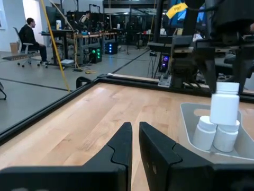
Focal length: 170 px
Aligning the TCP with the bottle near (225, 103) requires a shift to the right.
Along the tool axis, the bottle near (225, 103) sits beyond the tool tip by 6.4in.
